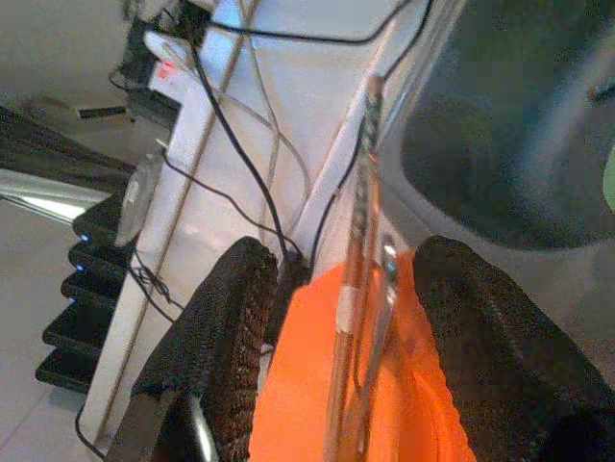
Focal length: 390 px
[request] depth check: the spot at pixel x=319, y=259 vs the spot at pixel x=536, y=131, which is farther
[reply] spot at pixel x=319, y=259
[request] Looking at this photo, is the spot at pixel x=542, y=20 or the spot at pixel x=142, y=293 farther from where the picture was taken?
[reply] spot at pixel x=142, y=293
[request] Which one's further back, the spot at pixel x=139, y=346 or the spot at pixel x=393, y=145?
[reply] spot at pixel x=139, y=346
